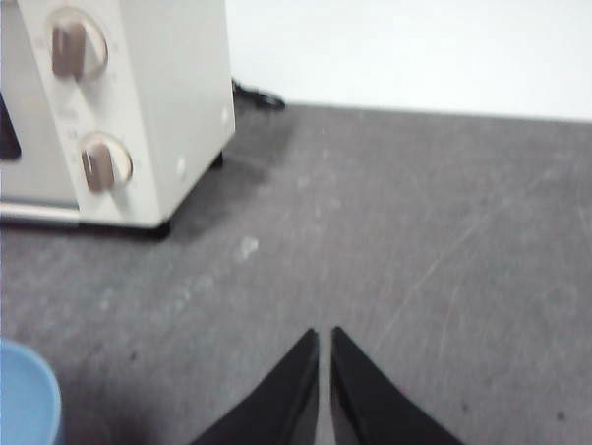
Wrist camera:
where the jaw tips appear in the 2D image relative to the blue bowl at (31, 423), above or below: Above.
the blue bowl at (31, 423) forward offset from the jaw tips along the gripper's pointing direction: 53 mm.
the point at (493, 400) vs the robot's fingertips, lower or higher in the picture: Lower.
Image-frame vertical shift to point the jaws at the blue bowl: Down.
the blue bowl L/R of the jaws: Left.
